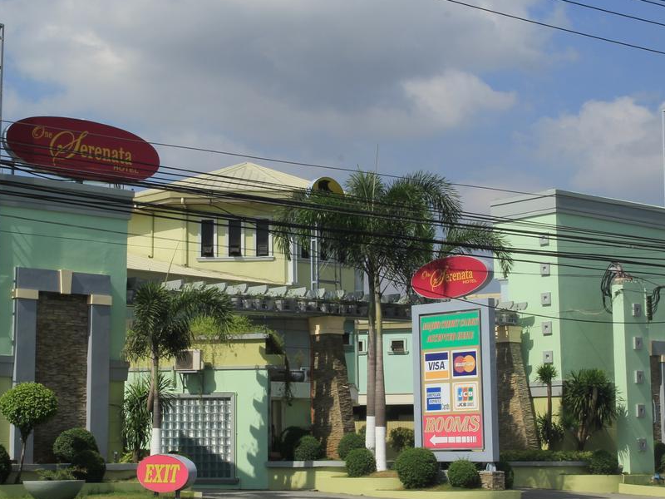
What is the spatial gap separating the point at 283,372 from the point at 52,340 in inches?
402

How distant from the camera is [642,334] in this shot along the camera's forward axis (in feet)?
145

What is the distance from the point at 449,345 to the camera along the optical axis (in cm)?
3411

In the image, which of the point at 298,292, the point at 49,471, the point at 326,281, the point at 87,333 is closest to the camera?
the point at 49,471

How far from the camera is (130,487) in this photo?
29663 millimetres

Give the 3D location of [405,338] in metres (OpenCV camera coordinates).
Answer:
(3.17, 3.88, 49.88)

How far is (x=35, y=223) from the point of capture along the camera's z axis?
3136 cm

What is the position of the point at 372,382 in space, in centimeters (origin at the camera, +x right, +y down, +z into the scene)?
(127, 423, 3604)

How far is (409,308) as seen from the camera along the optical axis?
44666 mm

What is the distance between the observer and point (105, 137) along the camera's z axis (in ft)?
106

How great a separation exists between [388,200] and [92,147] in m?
9.60

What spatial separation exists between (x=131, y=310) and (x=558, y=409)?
56.5 feet

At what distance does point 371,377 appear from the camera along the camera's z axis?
36103 mm

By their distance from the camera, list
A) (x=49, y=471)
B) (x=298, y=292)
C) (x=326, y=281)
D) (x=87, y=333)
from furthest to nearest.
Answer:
(x=326, y=281), (x=298, y=292), (x=87, y=333), (x=49, y=471)

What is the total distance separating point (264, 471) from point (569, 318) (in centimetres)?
1443

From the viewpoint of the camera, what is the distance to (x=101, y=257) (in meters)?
32.6

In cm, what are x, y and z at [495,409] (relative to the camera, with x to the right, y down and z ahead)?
(468, 460, 3291)

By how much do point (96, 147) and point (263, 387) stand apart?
9939 mm

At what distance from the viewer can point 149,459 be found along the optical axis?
92.1 feet

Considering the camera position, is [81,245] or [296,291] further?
[296,291]

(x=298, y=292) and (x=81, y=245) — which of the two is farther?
(x=298, y=292)

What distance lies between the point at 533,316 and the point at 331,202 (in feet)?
42.5

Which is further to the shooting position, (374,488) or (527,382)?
(527,382)
